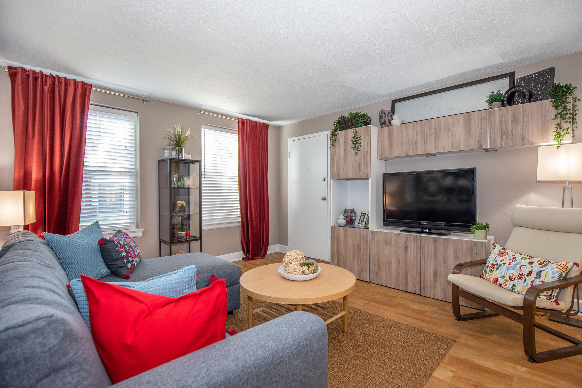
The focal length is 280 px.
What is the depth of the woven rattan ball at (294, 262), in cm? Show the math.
Edge pixels: (294, 249), (294, 274)
True size ≈ 20.7 cm
Apparent size = 274 - 249 = 25 px
Distance from the camera = focal length · true size / apparent size = 280 · 20.7 / 25 = 231.8 cm
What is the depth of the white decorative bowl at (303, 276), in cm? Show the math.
Edge pixels: (280, 275), (320, 267)
True size ≈ 32.1 cm
Apparent size = √((320 - 280)² + (275 - 267)²) = 41 px
Distance from the camera = focal length · true size / apparent size = 280 · 32.1 / 41 = 219.2 cm
